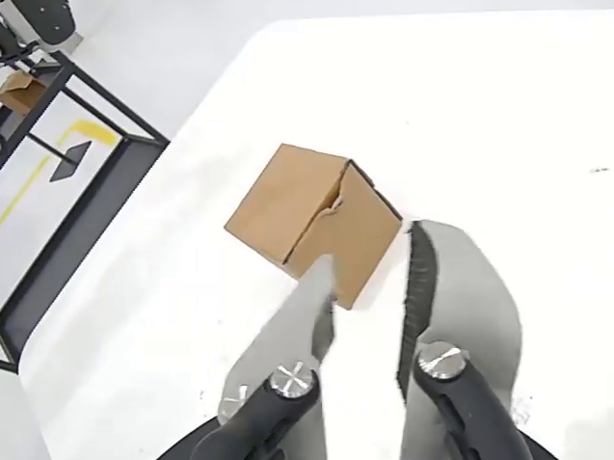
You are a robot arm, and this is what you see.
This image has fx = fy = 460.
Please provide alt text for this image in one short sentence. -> A two-fingered gripper is positioned near a small cardboard box on a white surface.
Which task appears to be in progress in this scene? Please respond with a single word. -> Grasping
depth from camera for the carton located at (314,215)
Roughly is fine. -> 31 centimeters
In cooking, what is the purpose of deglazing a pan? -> To dissolve browned residue for a sauce
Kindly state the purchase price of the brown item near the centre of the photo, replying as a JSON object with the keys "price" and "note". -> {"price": null, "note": "The purchase price cannot be determined from the photo."}
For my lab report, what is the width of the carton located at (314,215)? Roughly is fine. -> 11 centimeters
